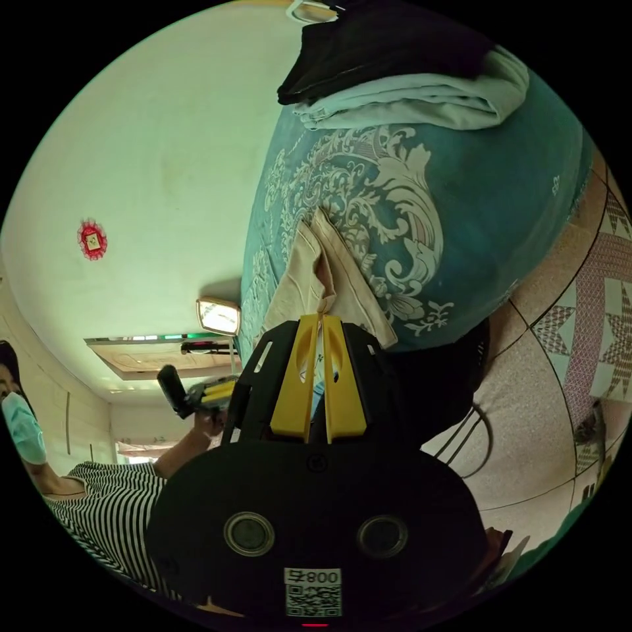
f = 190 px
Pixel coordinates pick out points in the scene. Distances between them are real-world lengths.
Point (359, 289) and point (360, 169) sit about 161 millimeters from each other.
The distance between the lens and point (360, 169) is 187 millimeters.
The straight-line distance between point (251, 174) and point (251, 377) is 1115 millimeters.
